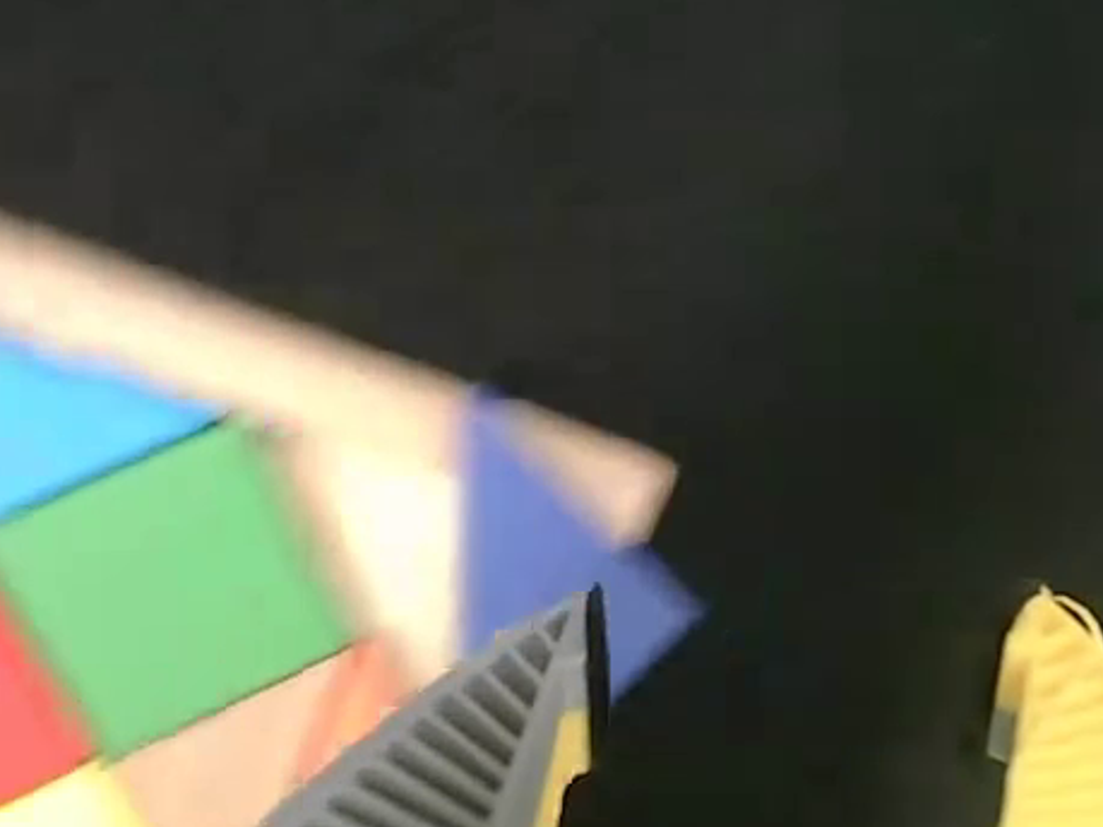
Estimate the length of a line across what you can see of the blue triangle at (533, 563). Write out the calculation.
True size ≈ 2.6 cm
Edge pixels: (465, 635), (582, 514)
Size in the image = sqrt((582 - 465)^2 + (635 - 514)^2) = 168 px
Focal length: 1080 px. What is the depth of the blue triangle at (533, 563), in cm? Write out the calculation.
Depth = focal length * true size / size in the image = 1080 * 2.6 / 168 = 16.7 cm
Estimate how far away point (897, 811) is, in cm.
20.9
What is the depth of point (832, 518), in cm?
18.9
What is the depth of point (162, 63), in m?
0.140
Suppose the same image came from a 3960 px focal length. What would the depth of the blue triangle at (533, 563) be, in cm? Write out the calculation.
Depth = focal length * true size / size in the image = 3960 * 2.6 / 168 = 61.3 cm
